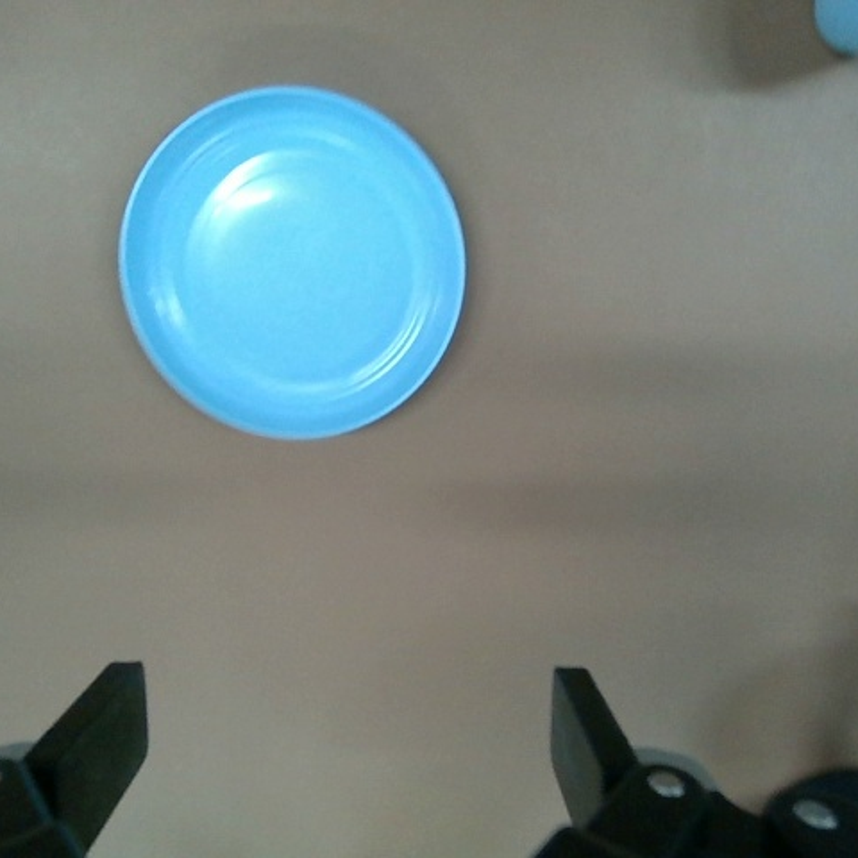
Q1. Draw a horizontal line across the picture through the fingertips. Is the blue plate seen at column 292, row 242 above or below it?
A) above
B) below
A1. A

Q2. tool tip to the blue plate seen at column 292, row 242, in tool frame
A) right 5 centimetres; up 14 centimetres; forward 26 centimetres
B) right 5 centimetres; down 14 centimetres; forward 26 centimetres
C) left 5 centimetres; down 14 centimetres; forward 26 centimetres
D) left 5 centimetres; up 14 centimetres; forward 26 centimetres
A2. D

